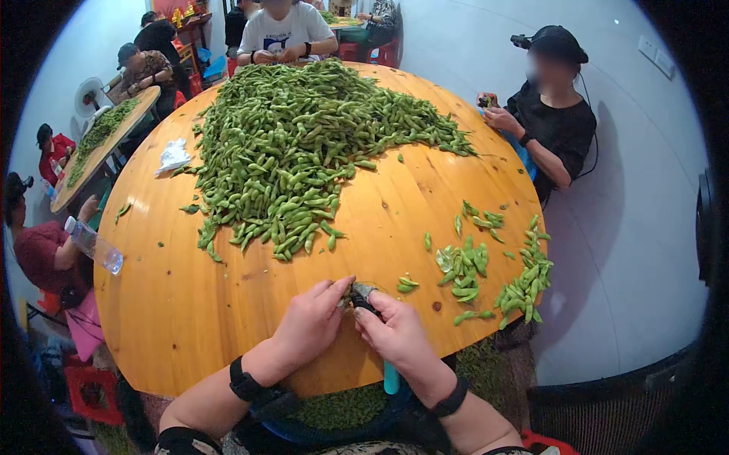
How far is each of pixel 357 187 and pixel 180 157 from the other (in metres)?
0.494

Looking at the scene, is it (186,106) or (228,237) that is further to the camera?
(186,106)

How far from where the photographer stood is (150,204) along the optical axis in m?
0.409

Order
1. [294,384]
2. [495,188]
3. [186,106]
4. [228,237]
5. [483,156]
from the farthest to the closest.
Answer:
[186,106] > [483,156] > [495,188] > [228,237] > [294,384]

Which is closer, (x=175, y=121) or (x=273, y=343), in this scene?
(x=273, y=343)

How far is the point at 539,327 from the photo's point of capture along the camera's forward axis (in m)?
1.004

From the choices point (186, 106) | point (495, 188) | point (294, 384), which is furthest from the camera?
point (186, 106)

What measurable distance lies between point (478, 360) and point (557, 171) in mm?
959

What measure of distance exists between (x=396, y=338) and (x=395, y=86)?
81.8 cm

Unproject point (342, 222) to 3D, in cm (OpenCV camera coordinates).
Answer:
(-3.2, -0.8, 41.0)

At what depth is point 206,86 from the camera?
2.547m

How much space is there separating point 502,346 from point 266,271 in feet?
4.179

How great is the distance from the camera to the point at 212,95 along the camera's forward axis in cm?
70.0

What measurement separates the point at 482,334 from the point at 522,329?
1102 mm

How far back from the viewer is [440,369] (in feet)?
0.738

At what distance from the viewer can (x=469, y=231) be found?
0.422 m

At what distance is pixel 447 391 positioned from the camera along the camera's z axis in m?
0.218

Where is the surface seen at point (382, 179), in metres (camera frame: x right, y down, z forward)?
(0.046, -0.098, 0.474)

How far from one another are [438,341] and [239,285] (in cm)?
32.7

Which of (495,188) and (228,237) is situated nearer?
(228,237)

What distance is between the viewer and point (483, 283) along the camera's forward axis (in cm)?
36.5

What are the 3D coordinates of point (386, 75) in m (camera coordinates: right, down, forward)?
(0.108, -0.619, 0.801)

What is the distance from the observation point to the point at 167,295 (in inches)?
12.18
